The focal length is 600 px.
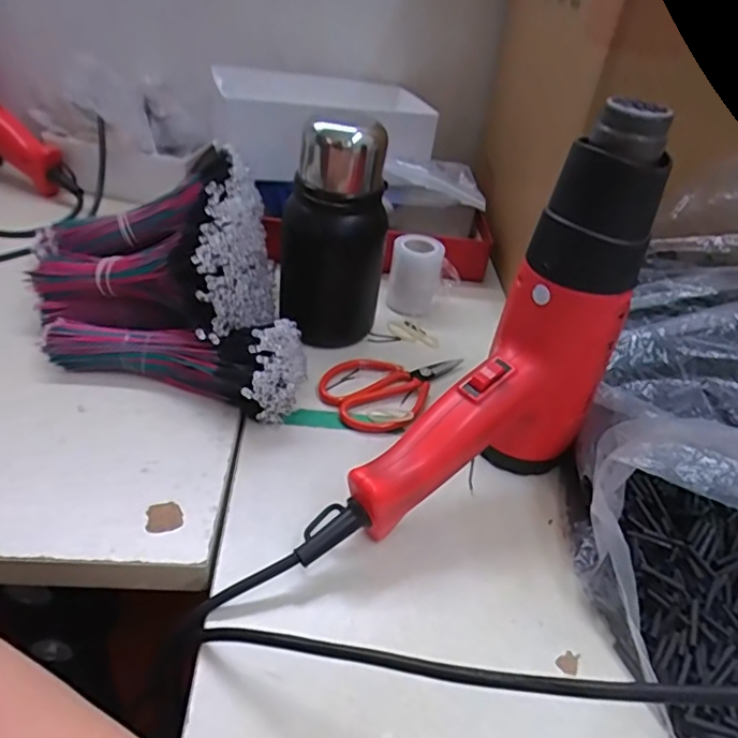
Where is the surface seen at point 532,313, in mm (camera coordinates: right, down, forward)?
(98, -33, 359)

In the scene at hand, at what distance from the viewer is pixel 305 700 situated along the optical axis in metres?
0.288

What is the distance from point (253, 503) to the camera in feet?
1.240

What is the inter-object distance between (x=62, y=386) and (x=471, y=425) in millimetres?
302

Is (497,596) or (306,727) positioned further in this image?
(497,596)

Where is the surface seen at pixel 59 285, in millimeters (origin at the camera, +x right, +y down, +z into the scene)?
(-243, -65, 469)

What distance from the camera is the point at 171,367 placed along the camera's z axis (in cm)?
44.2

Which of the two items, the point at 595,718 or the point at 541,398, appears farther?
the point at 541,398

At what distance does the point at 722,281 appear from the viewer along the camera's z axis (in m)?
0.460

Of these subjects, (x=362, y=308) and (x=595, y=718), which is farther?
(x=362, y=308)

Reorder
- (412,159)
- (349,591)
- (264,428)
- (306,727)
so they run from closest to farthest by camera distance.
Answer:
(306,727) < (349,591) < (264,428) < (412,159)

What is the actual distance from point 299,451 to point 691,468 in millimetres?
244

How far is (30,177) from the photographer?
2.283 ft

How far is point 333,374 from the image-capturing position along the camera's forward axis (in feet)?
1.585

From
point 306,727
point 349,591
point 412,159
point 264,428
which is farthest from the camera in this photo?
point 412,159

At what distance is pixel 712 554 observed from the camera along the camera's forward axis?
35.9cm

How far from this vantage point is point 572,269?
1.112 ft

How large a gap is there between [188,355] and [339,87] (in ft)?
1.363

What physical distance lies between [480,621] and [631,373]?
211 millimetres

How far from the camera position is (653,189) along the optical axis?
0.320 meters

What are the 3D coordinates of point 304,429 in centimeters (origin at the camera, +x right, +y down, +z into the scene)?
(-4.8, 4.5, 44.0)

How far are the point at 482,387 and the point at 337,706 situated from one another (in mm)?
186

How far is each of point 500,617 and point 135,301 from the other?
0.352m
